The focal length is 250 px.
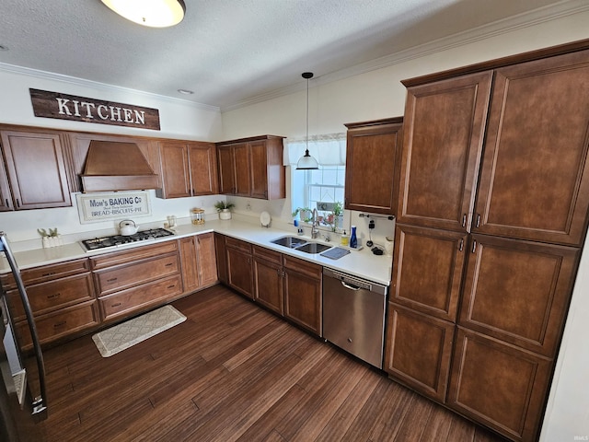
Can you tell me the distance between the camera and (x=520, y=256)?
1.46m

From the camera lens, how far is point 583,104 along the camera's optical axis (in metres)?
1.23

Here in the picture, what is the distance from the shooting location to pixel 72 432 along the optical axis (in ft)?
5.73

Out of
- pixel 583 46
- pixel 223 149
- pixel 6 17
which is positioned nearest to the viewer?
pixel 583 46

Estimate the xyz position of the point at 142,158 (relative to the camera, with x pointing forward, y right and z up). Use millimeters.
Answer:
(3127, -1887, 769)

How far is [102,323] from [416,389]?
10.6 ft

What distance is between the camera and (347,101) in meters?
2.71

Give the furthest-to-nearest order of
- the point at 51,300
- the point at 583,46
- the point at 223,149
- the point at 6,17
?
1. the point at 223,149
2. the point at 51,300
3. the point at 6,17
4. the point at 583,46

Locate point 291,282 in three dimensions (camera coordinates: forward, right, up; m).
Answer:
(2.76, -0.04, -0.67)

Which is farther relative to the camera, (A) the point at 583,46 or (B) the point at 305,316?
(B) the point at 305,316

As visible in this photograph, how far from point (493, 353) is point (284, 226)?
2.58m

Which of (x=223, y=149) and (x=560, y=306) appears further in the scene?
(x=223, y=149)

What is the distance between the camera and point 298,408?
1.92 meters

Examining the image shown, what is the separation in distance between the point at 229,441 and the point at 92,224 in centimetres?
290

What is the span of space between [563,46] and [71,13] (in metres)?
2.83

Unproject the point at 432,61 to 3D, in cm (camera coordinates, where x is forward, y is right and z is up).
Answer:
(215, 117, 136)

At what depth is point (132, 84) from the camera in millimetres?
3016

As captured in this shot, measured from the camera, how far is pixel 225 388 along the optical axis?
6.88ft

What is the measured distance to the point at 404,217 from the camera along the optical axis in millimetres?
1854

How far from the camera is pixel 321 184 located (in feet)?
10.6

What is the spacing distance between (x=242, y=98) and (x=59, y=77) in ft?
6.65

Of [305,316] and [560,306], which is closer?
[560,306]

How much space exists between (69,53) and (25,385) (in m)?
2.60
